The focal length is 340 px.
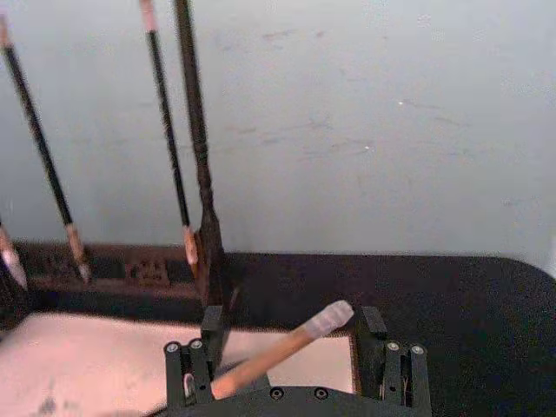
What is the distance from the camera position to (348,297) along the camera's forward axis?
0.405 meters

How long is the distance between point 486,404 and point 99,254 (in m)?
0.374

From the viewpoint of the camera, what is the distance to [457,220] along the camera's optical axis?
448 millimetres

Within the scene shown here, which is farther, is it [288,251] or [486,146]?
[288,251]

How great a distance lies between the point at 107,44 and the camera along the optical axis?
16.20 inches

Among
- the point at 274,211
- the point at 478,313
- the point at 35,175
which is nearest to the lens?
the point at 478,313

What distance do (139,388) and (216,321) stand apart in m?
0.225

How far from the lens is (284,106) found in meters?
0.415

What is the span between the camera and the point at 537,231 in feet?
1.440

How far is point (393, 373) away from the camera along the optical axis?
124 mm

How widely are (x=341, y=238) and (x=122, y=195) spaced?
328 mm

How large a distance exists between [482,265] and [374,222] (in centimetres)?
14.5

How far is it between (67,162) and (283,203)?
1.051 feet

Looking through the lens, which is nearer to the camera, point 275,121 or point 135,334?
point 135,334

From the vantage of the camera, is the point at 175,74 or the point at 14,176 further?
the point at 14,176

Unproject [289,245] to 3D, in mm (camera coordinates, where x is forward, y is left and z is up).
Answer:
(502, -20, -54)

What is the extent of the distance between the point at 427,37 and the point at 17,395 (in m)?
0.540

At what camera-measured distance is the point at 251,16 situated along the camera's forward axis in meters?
0.376

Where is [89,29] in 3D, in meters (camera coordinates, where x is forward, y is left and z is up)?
(0.407, 0.225, 0.215)

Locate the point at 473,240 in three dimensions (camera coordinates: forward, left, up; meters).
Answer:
(0.457, -0.266, -0.042)

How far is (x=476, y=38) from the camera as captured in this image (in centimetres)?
35.6

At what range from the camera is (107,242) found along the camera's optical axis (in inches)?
21.58

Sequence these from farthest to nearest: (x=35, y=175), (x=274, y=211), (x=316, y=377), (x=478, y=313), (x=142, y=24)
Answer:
1. (x=35, y=175)
2. (x=274, y=211)
3. (x=142, y=24)
4. (x=478, y=313)
5. (x=316, y=377)
